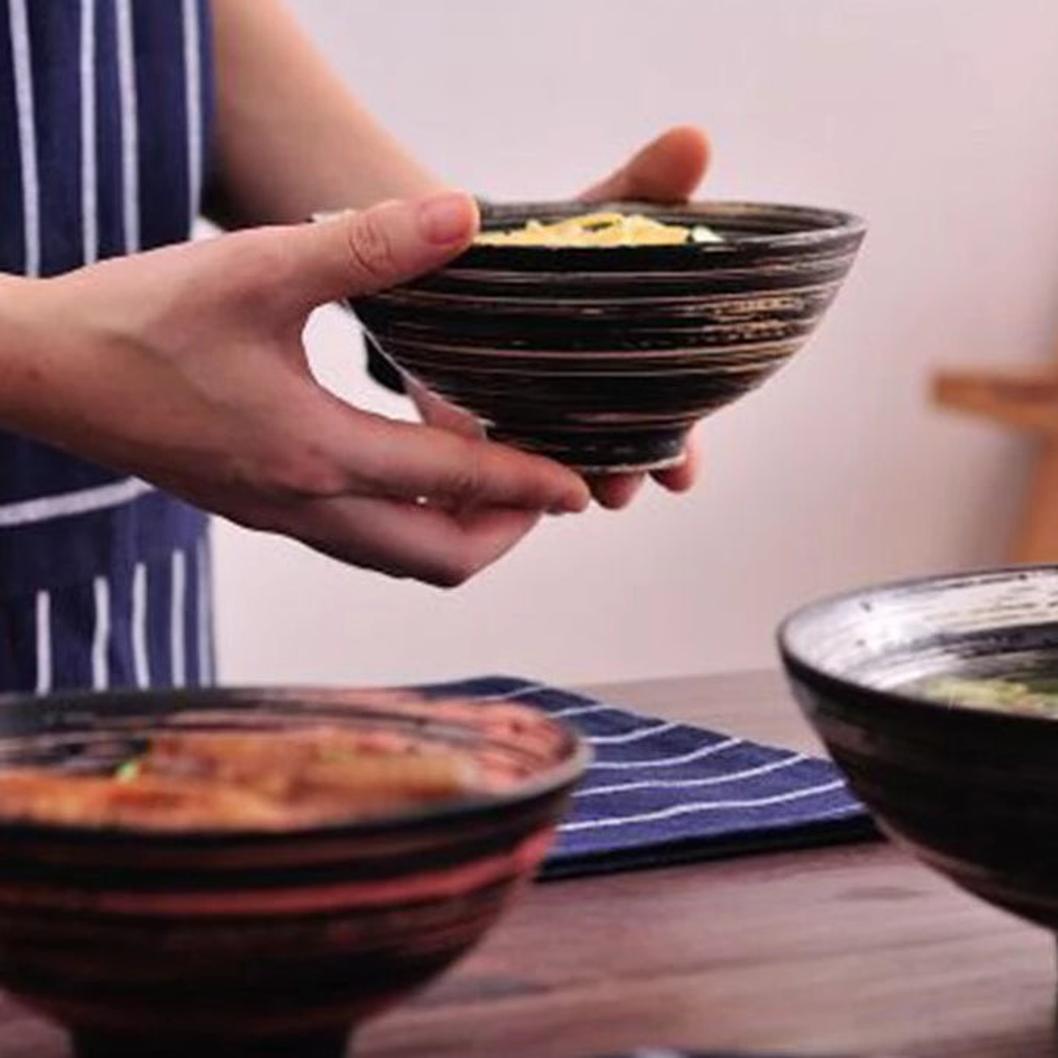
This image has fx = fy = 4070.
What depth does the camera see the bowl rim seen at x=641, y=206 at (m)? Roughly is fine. 1.4 m.
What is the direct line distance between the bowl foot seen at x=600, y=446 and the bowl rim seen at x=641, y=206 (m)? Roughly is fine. 0.2 m.
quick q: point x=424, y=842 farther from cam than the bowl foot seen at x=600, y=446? No.
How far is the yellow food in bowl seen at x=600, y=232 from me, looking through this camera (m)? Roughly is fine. 1.2 m.
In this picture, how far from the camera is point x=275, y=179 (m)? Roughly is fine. 1.5 m.
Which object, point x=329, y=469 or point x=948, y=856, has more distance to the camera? Point x=329, y=469.
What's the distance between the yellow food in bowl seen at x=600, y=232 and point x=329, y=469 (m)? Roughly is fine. 0.1 m.
